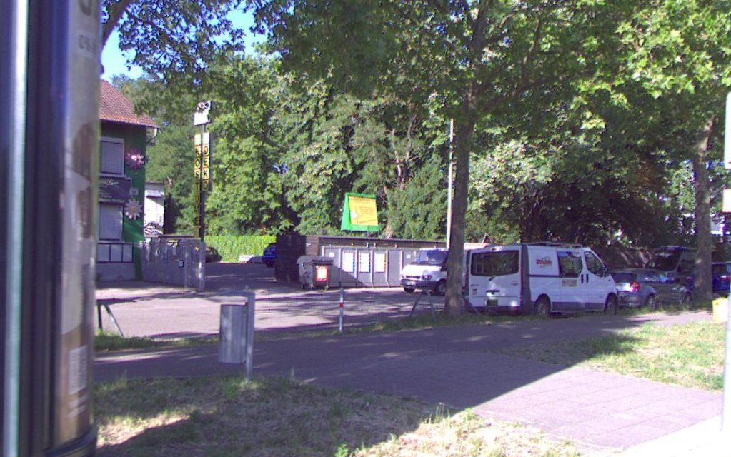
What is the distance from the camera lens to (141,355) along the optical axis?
30.1 ft

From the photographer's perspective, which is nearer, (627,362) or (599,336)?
(627,362)

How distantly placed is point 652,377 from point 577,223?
140ft

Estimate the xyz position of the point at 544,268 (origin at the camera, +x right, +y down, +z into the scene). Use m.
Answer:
(4.35, 0.98, 18.50)

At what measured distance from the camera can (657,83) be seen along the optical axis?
12031 millimetres

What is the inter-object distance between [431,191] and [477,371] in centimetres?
3359

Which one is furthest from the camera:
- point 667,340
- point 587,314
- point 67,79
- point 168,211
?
point 168,211

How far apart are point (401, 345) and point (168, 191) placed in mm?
61069

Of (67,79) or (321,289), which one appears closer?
(67,79)

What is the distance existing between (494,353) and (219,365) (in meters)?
4.15

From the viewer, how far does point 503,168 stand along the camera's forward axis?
3623 cm

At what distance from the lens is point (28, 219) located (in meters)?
2.79

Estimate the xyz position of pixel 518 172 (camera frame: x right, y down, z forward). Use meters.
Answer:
(7.56, -2.68, 37.74)

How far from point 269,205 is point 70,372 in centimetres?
4710

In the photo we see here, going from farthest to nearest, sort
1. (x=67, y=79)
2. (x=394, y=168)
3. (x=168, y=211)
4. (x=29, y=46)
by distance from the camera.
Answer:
(x=168, y=211) > (x=394, y=168) > (x=67, y=79) > (x=29, y=46)

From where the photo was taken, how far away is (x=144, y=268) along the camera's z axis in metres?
30.4

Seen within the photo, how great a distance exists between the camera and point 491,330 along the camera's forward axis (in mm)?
13730

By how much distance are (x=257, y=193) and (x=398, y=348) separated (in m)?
43.2

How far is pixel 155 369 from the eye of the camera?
8.11m

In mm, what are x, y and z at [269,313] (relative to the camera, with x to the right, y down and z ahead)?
(-2560, 2166, 18700)

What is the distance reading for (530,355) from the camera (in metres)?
10.6

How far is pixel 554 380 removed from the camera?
866cm
